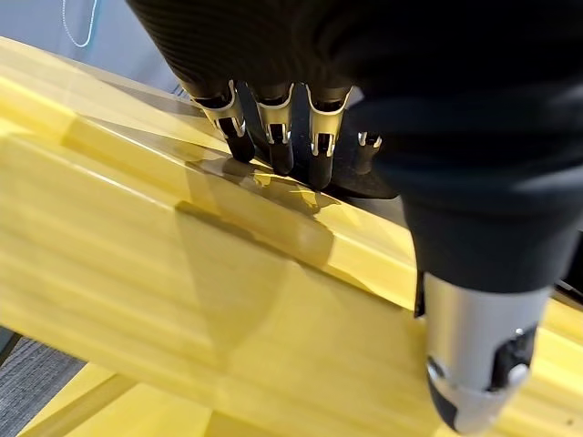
What's the range from the camera to pixel <110, 262> in cm? Use a full sentence.
The z-distance from the camera to pixel <110, 262> is 8.8 cm.

Find the depth of pixel <123, 248>. [cm] Use a full sentence.
By my estimate, pixel <123, 248> is 8.7 cm from the camera.

Find the depth of pixel <193, 251>. [cm] Use a full sentence.
Pixel <193, 251> sits 8.7 cm from the camera.

closer to camera: pixel <246, 155> or pixel <547, 361>? Use a full sentence.
Of pixel <547, 361> and pixel <246, 155>, the one nearer the lens is pixel <547, 361>.

